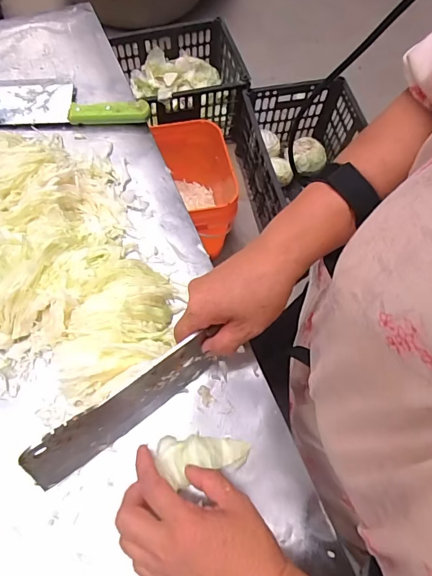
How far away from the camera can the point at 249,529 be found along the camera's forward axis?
0.32 m

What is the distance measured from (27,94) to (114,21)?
4.435 feet

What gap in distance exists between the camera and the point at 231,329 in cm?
35.4

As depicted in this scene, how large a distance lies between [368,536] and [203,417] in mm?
173

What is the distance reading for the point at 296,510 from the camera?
0.41 m

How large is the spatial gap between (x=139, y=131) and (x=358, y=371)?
0.45 metres

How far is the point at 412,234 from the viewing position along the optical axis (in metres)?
0.22

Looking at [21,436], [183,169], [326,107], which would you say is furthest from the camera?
[326,107]

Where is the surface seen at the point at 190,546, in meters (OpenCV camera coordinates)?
(-0.020, 0.187, 0.321)

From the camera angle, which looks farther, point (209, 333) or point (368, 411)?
point (209, 333)

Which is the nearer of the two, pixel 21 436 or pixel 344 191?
pixel 344 191

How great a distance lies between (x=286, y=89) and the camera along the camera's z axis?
50.23 inches

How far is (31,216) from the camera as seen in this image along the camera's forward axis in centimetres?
44.8

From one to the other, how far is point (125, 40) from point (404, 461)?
151.5 centimetres

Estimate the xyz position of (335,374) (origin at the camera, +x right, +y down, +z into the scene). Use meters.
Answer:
(0.081, 0.058, 0.297)

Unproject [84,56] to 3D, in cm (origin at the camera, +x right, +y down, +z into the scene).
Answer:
(-20.2, -35.6, 59.8)

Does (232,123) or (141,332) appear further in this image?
(232,123)

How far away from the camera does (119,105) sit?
542 millimetres

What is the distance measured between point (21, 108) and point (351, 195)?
1.563ft

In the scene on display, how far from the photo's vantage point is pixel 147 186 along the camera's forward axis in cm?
52.3

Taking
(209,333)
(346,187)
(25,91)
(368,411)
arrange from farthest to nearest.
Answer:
1. (25,91)
2. (209,333)
3. (346,187)
4. (368,411)

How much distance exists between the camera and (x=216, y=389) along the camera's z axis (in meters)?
0.44

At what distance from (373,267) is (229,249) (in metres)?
1.12
